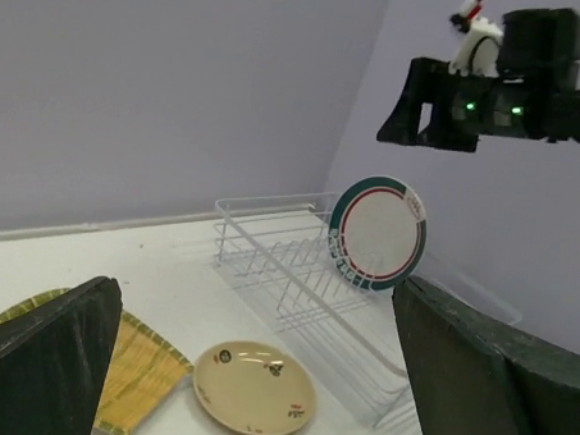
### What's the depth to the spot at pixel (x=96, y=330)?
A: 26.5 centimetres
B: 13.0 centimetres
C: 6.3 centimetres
B

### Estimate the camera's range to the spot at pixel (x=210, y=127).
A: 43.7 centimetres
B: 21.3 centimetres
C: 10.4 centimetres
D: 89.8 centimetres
D

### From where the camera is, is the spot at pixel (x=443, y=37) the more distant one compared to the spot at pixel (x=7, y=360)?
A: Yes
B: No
A

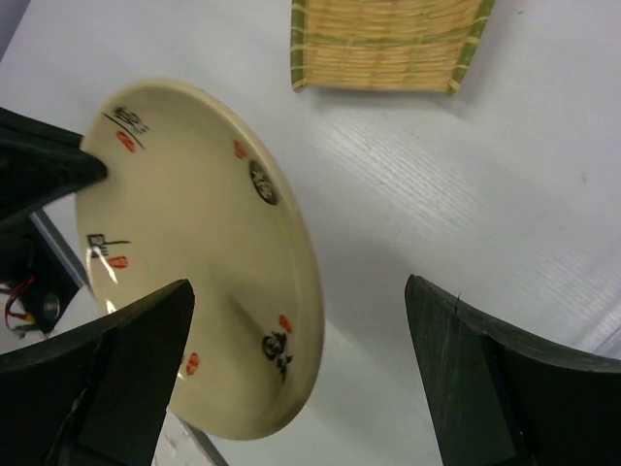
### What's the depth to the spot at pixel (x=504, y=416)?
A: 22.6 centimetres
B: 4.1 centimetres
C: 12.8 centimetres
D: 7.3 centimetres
D

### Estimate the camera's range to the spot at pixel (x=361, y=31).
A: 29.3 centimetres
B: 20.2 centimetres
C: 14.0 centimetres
A

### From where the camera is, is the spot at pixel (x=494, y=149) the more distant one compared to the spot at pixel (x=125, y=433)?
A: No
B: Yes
B

